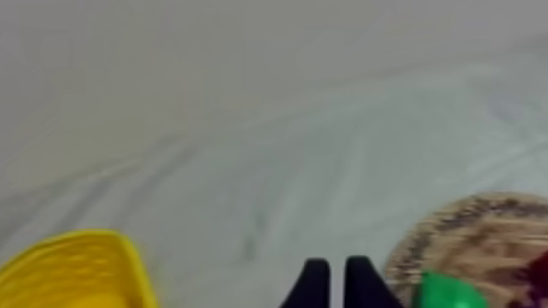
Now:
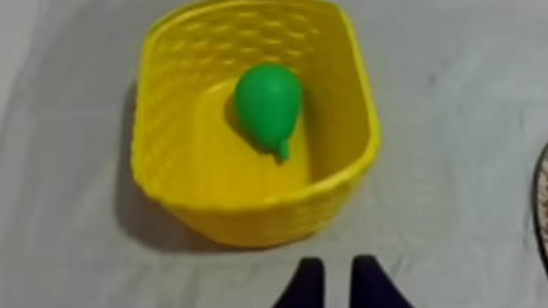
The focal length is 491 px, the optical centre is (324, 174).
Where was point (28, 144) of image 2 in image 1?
out of view
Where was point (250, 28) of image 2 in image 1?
[58, 267]
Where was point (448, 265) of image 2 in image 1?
out of view
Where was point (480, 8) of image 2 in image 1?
[286, 135]
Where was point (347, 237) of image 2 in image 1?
out of view
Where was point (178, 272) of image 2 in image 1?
out of view
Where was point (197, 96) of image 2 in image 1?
out of view
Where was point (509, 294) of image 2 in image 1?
out of view
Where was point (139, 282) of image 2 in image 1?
out of view
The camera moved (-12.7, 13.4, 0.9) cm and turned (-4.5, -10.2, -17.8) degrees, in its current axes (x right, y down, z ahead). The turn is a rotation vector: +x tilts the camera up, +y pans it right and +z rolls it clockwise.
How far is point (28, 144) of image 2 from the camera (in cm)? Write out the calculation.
Match in image 1: out of view, so can't triangulate
Depth by eye: about 48.8 cm
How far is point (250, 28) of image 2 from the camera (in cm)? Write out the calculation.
Match in image 1: (58, 267)
Lens distortion: too large to triangulate
Depth by eye: about 48.7 cm
